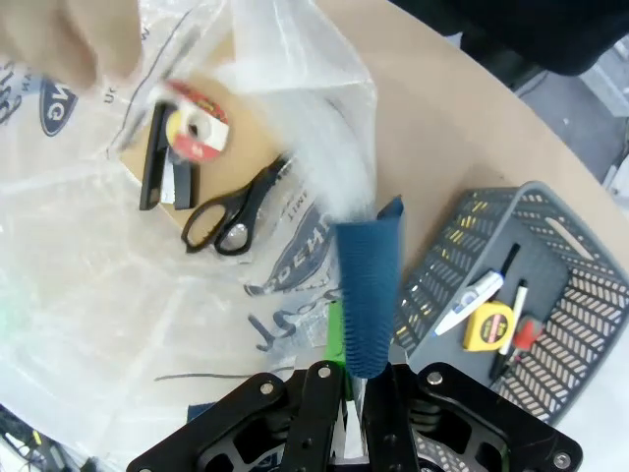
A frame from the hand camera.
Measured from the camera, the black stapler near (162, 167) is 32.7 cm away.
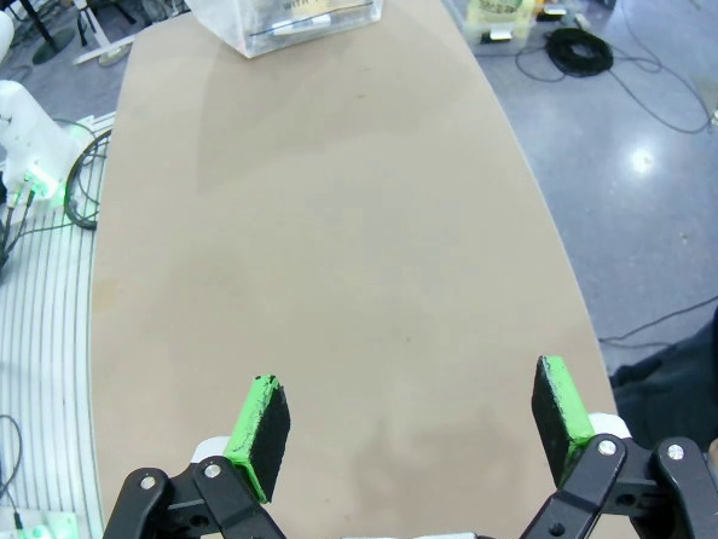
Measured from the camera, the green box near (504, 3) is 159.4 cm away.
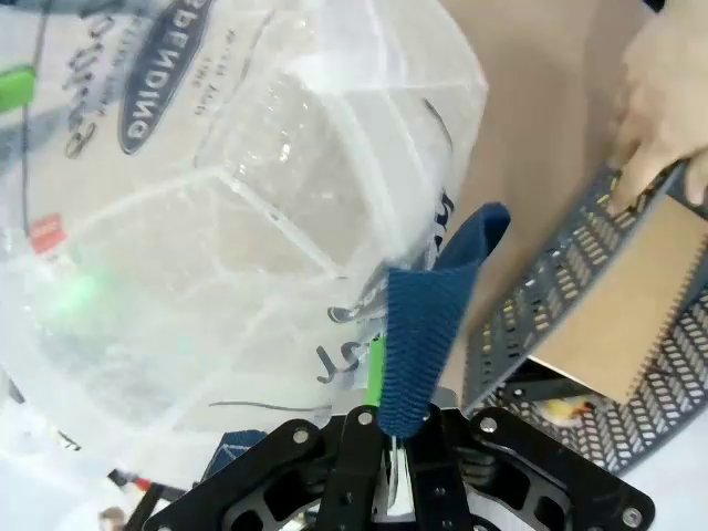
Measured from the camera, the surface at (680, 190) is 29.4 cm away.
